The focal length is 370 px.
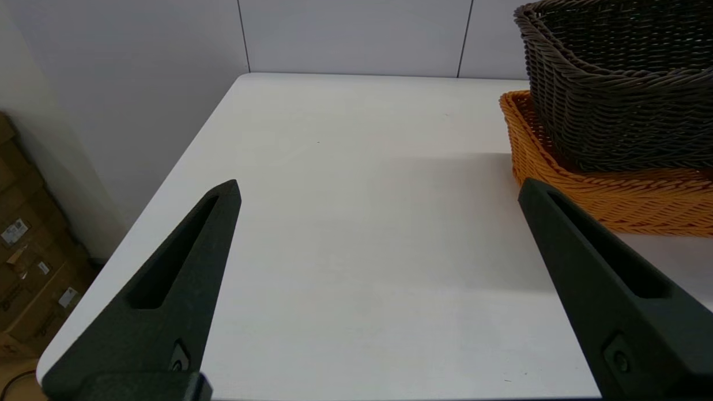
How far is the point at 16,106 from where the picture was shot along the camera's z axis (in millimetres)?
814

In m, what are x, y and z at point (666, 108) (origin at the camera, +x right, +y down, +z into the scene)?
(0.253, -0.075, 0.300)

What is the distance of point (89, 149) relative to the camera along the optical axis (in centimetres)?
86.1

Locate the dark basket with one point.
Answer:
(624, 91)

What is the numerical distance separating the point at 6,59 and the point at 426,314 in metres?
0.942

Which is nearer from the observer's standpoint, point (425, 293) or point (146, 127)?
point (425, 293)

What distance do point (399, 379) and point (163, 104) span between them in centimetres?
73.5

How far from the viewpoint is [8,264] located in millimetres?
884

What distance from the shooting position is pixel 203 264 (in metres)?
0.089

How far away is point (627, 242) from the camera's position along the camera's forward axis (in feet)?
1.243

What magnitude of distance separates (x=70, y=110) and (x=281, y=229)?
70.4 cm

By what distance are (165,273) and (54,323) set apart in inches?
50.25

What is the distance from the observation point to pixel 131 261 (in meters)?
0.350

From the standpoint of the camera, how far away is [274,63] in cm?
69.9

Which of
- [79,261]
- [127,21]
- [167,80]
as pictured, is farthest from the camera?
[79,261]

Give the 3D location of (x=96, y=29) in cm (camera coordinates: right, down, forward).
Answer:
(-47.0, -30.9, 67.3)

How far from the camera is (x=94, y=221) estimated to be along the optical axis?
1056mm

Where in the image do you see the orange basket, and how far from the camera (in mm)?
(618,201), 343 mm

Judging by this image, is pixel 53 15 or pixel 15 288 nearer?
pixel 53 15
